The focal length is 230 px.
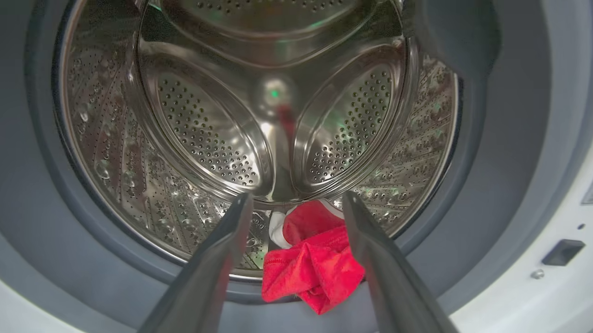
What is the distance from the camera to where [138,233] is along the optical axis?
0.742 feet

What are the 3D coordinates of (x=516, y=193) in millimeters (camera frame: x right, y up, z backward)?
(113, -17, -111)

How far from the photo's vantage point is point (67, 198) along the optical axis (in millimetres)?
166

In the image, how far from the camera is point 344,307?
0.192 meters

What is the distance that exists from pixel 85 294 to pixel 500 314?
31.4cm

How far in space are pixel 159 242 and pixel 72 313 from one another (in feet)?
0.305

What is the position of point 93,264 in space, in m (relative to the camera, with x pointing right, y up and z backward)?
(-0.161, -0.082, -0.172)

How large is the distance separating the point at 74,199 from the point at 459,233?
28.3 cm

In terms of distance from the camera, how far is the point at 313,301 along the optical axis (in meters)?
0.183

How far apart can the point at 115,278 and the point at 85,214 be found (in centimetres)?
5.9

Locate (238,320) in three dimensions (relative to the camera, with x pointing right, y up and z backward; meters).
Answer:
(-0.053, -0.148, -0.206)

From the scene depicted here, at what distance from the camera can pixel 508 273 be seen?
143mm

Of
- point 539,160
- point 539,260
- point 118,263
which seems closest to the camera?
point 539,160

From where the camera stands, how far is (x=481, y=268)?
131 millimetres

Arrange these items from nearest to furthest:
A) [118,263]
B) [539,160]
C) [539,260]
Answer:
[539,160]
[539,260]
[118,263]

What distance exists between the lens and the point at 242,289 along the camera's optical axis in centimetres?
22.7

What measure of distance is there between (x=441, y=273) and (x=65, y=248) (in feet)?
0.874

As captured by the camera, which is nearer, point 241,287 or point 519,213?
point 519,213

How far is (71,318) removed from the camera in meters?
0.148

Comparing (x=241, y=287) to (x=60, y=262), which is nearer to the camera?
(x=60, y=262)

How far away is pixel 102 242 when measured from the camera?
0.187 metres

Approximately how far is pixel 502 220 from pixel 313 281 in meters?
0.132

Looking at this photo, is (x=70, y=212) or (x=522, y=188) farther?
(x=70, y=212)
